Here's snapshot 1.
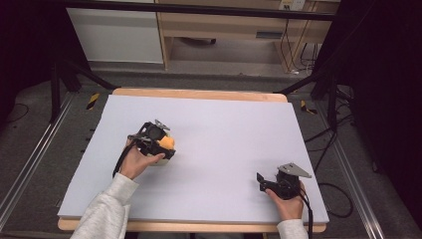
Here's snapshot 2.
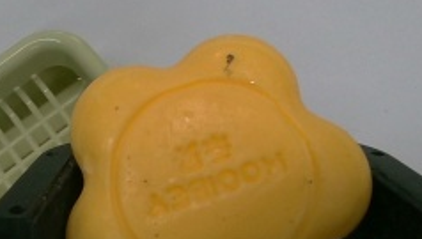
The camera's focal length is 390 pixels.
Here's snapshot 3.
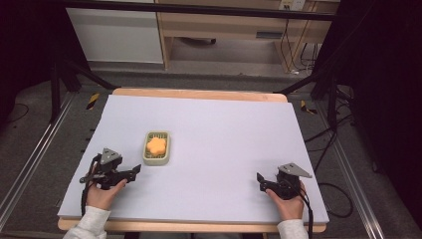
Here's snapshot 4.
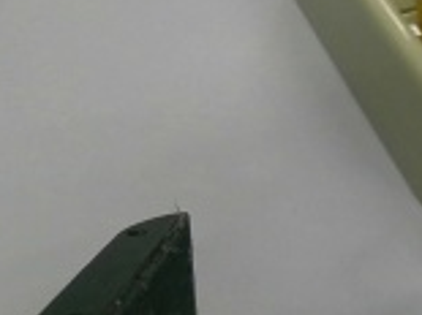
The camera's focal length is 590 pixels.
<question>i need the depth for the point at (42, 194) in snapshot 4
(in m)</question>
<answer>0.164</answer>
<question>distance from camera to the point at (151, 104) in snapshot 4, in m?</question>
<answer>0.179</answer>
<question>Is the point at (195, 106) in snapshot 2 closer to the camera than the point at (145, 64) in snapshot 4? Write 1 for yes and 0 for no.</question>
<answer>1</answer>
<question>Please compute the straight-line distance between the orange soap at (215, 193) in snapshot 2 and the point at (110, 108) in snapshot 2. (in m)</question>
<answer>0.026</answer>
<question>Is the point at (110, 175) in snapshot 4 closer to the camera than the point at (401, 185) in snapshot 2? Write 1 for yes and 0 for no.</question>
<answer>0</answer>
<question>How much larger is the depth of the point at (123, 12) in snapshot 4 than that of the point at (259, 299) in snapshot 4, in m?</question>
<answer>0.069</answer>
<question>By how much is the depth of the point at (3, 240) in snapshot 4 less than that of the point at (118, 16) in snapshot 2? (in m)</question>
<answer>0.034</answer>
